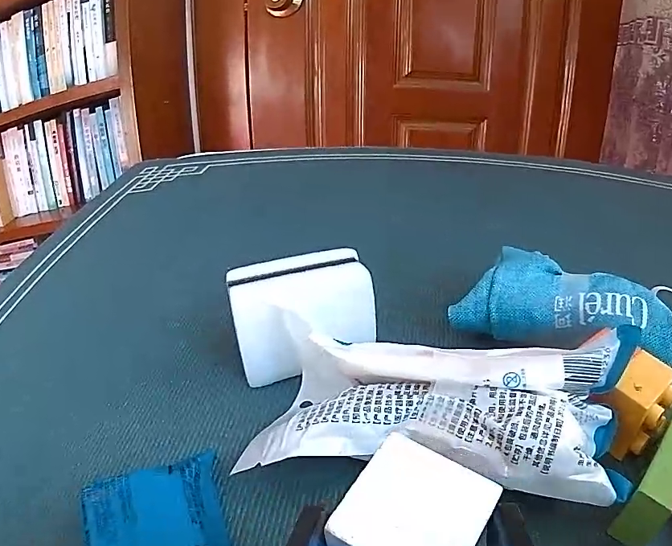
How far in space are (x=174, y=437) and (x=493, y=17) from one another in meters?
0.945

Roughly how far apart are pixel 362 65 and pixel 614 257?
755 millimetres

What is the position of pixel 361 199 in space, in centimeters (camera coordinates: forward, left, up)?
(39.2, -1.9, 5.9)

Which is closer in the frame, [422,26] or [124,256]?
[124,256]

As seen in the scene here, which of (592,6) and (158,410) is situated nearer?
(158,410)

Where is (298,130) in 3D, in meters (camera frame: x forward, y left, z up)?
(1.002, 0.083, 0.298)

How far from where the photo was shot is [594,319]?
0.188 meters

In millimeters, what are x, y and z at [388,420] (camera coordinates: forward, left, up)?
(150, -16, -46)

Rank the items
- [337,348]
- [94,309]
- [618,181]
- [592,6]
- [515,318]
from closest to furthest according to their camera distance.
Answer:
[337,348] < [515,318] < [94,309] < [618,181] < [592,6]

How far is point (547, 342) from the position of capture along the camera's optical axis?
7.99 inches

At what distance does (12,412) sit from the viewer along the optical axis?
212 millimetres

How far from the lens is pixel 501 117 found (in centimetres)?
93.9

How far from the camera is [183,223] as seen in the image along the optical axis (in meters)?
0.381

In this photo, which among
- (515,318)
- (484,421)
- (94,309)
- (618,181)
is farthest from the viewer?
(618,181)

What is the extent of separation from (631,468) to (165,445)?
0.190m

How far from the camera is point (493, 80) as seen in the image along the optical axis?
908mm

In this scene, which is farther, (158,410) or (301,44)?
(301,44)

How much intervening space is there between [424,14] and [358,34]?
0.129 m

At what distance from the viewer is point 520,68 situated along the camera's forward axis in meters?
0.887

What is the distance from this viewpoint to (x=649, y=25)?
0.566 metres

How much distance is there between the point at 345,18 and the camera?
0.886 meters

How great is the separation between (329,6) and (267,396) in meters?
0.886

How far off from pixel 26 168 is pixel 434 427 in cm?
111.7
